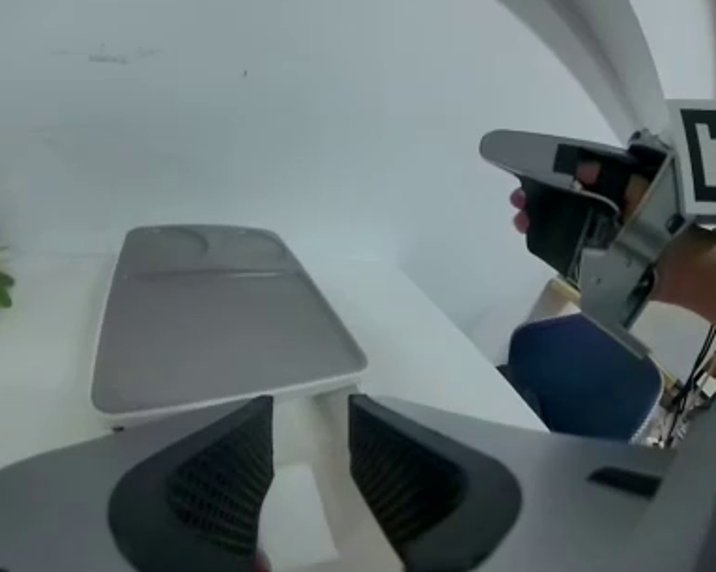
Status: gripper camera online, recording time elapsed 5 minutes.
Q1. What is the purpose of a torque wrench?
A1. A torque wrench tightens a fastener to a specified torque.

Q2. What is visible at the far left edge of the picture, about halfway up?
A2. It is part of a green, leafy plant.

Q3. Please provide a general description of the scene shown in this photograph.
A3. The view looks past a pair of dark gripper fingers toward a white surface set against a pale wall. A shallow grey item with a light rim rests on the surface, and a hand at the right holds another gripper device. Part of a green plant is visible at the left edge.

Q4. How far does the camera sit from point 232,389? In cm, please.
A4. 16.3 centimeters

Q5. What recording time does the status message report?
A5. 5 minutes.

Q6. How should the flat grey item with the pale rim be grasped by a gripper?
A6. Pinch it by its rim.

